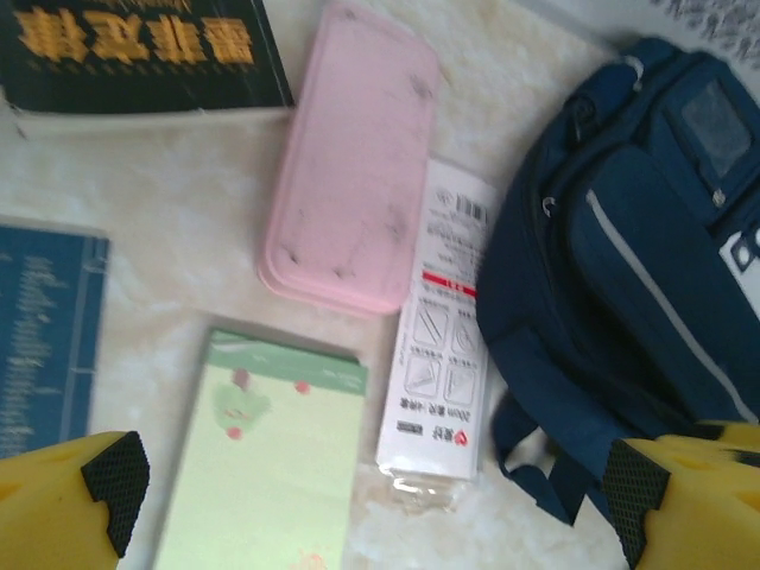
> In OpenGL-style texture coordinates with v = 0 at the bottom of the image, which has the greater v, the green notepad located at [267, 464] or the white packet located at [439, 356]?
The white packet
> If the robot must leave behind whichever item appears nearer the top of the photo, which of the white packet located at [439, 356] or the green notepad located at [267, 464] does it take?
The green notepad
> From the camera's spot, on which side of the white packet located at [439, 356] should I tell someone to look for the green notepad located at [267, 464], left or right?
Left
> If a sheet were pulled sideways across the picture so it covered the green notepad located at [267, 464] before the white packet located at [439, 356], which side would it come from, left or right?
Left
